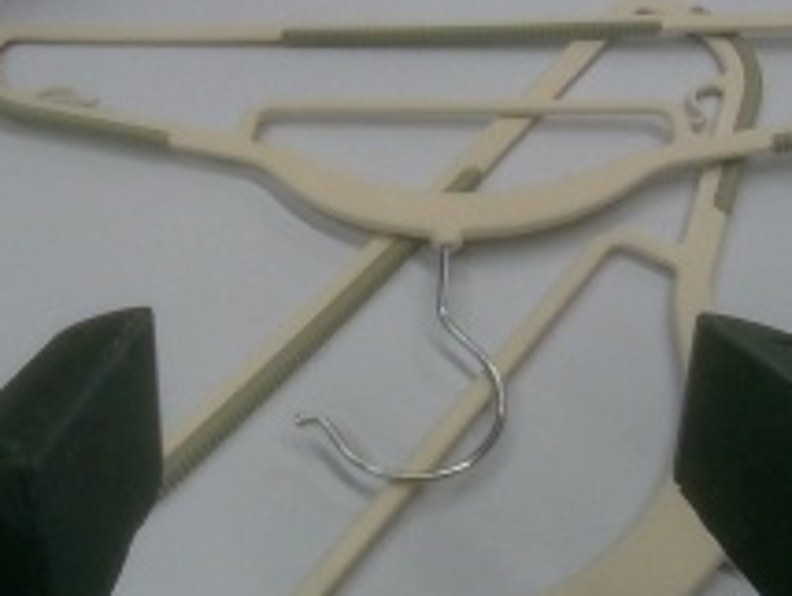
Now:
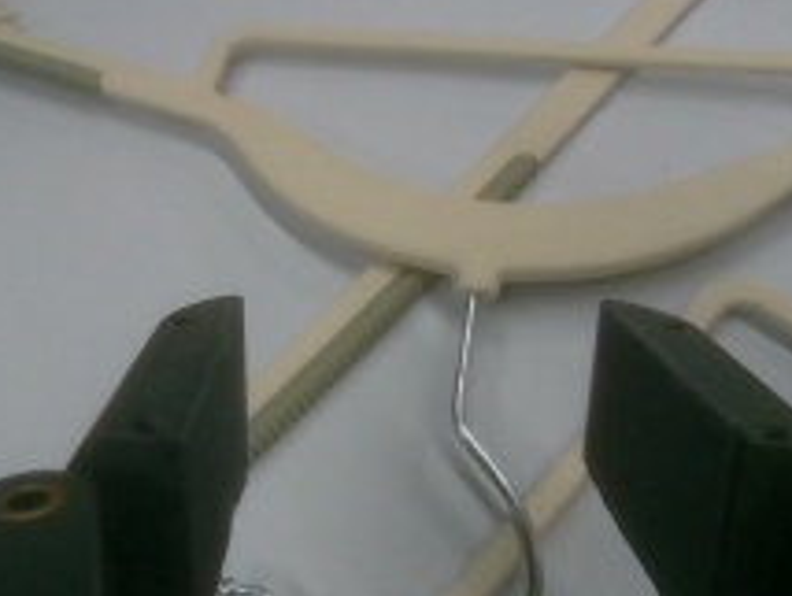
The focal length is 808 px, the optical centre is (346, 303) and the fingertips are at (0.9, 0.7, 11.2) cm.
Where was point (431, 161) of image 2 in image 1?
[408, 175]
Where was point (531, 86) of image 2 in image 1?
[472, 130]
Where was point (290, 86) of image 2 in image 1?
[305, 136]
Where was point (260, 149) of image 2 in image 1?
[289, 174]
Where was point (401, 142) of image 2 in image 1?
[387, 165]
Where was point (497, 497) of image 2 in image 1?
[472, 365]
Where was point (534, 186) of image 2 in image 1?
[482, 184]
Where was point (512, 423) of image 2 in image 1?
[478, 326]
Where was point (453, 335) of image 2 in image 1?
[433, 277]
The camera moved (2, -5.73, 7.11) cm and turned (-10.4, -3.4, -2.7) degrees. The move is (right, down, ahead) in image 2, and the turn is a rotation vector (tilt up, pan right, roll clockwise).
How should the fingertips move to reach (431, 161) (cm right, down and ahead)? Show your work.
In image 1: (408, 175)
Lens distortion: small
Without the rotation = (408, 175) rotated by (10.4, 3.4, 2.7) degrees = (471, 21)
Parallax in y = 21 - 161 = -140 px
Pixels from centre = 21 - 303 = -282 px
Depth = (focal length × move down - pixels from centre × move ahead) / parallax = (808 × (-5.73) - (-282) × 7.11) / (-140) = (-4629.84 - (-2005.02)) / (-140) = -2624.82 / (-140) = 18.7 cm
Right of the camera = (x - centre x) × depth / focal length = (431 - 346) × 18.7 / 808 = 2.0 cm
Down from the camera = (y - centre y) × depth / focal length = (161 - 303) × 18.7 / 808 = -3.3 cm
Offset = (right, down, depth) - fingertips = (2.0, -3.3, 18.7) - (0.9, 0.7, 11.2) = (1.1, -4.0, 7.5) cm
Between the fingers? no
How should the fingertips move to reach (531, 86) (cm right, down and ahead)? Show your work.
In image 1: (472, 130)
Lens distortion: small
Without the rotation = (472, 130) rotated by (10.4, 3.4, 2.7) degrees = (543, -27)
Parallax in y = -27 - 86 = -113 px
Pixels from centre = -27 - 303 = -330 px
Depth = (focal length × move down - pixels from centre × move ahead) / parallax = (808 × (-5.73) - (-330) × 7.11) / (-113) = (-4629.84 - (-2346.3)) / (-113) = -2283.54 / (-113) = 20.2 cm
Right of the camera = (x - centre x) × depth / focal length = (531 - 346) × 20.2 / 808 = 4.6 cm
Down from the camera = (y - centre y) × depth / focal length = (86 - 303) × 20.2 / 808 = -5.4 cm
Offset = (right, down, depth) - fingertips = (4.6, -5.4, 20.2) - (0.9, 0.7, 11.2) = (3.7, -6.1, 9.0) cm
Between the fingers? no
